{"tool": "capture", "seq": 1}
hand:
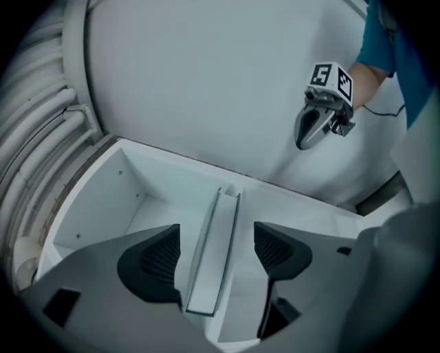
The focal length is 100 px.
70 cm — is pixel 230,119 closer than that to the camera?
Yes
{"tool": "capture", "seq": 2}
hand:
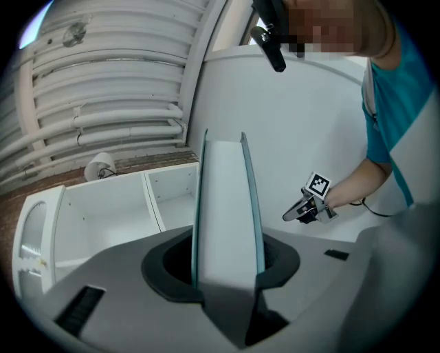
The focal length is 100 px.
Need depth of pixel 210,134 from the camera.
Roughly 98.5 cm.
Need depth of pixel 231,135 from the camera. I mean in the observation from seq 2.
The depth is 78.5 cm.
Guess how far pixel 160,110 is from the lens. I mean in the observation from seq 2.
Around 76.0 cm.
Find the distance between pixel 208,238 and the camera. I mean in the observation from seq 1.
I'd say 10.8 cm.
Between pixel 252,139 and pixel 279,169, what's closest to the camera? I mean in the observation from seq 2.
Going with pixel 279,169.
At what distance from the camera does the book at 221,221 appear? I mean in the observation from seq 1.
12.0 cm.
